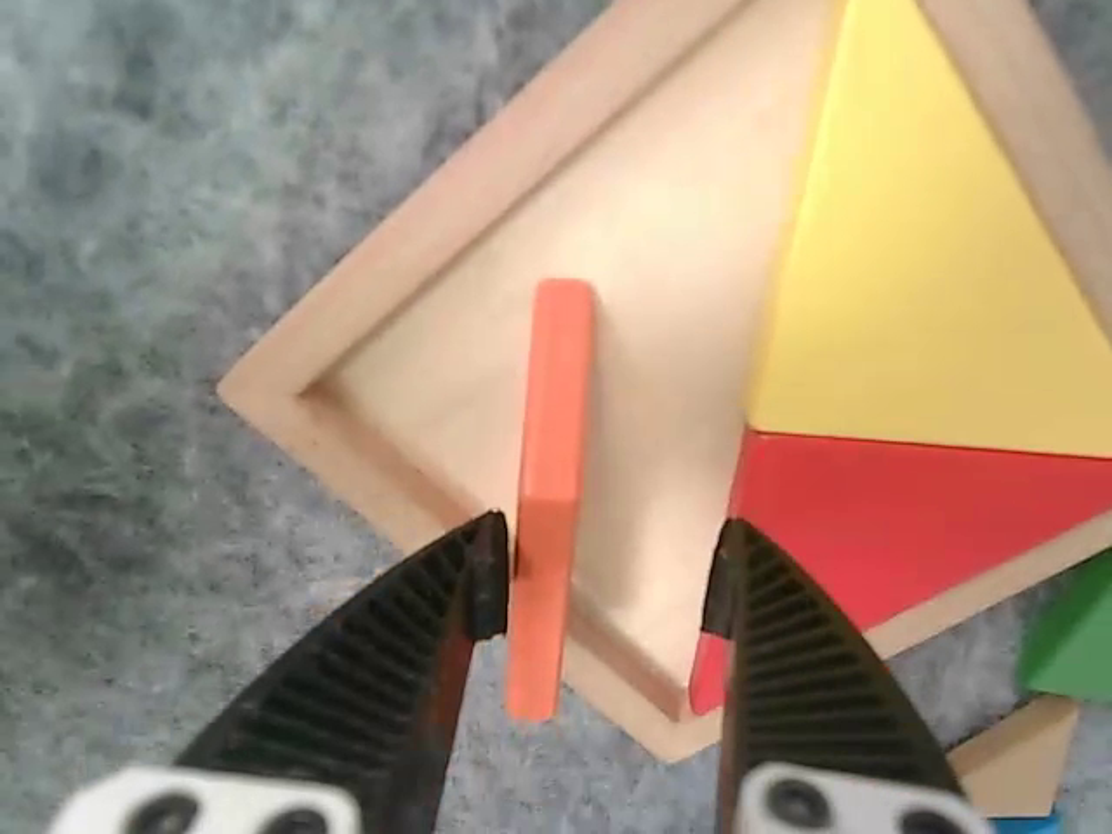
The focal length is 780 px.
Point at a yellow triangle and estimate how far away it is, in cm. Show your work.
Location: (932, 320)
Endpoints: (929, 442), (957, 71)
Size in pixels = √((957 - 929)² + (442 - 71)²) = 372 px
Actual size ≈ 5.6 cm
Distance = focal length · actual size / size in pixels = 780 · 5.6 / 372 = 11.7 cm
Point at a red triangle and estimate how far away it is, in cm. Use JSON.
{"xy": [890, 522], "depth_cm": 13.6}
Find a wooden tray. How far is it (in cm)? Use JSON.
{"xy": [635, 174], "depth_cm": 11.5}
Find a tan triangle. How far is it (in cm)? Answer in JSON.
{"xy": [1010, 768], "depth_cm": 17.5}
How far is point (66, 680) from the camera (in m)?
0.174
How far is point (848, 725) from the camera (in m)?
0.085
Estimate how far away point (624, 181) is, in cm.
11.6
